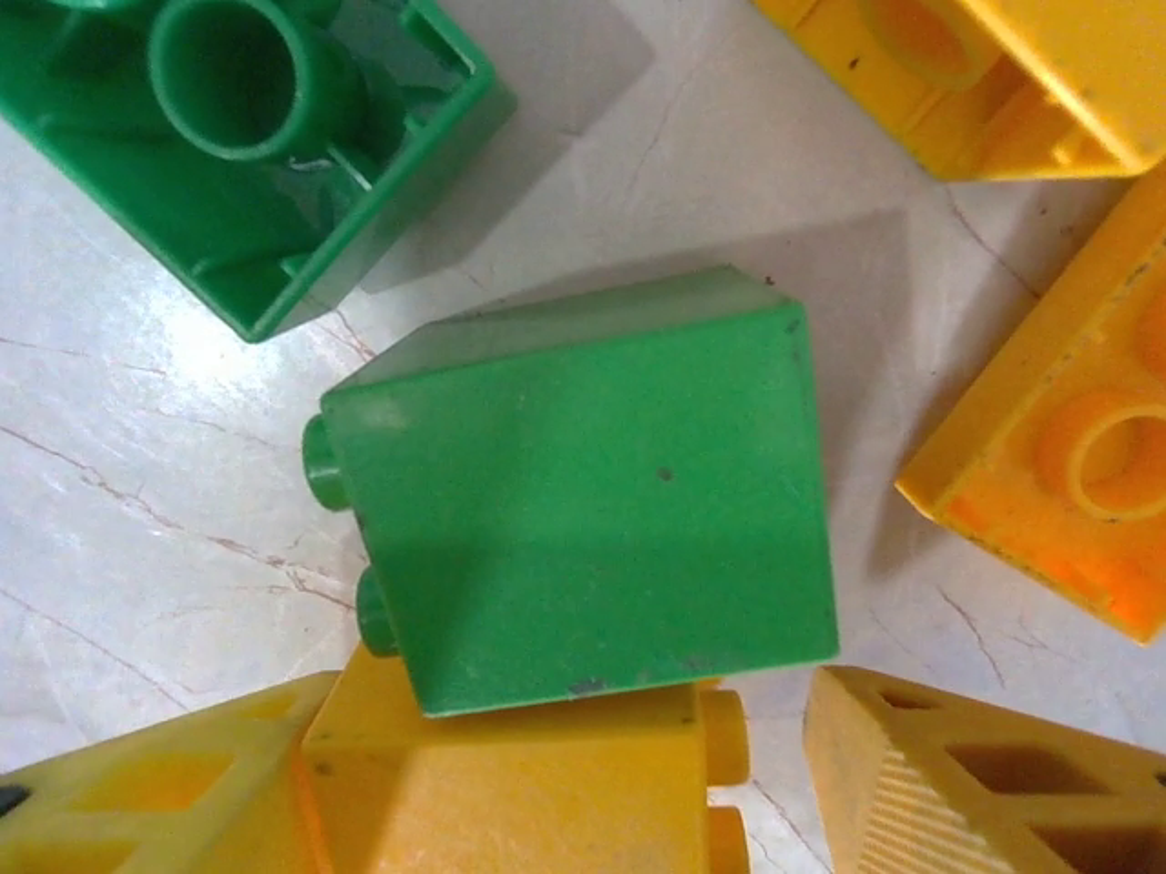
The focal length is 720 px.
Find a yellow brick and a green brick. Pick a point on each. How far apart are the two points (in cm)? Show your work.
Yellow brick: at (490, 803), depth ~ 6.4 cm
Green brick: at (583, 483), depth ~ 5.7 cm
Difference across the image ~ 3.1 cm
Depth difference = 6.4 - 5.7 = 0.7 cm
Total distance = sqrt(difference across the image**2 + depth difference**2) = sqrt(3.1**2 + 0.7**2) = 3.2 cm
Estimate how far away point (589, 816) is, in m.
0.06
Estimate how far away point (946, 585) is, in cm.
9.4
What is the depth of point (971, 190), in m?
0.08
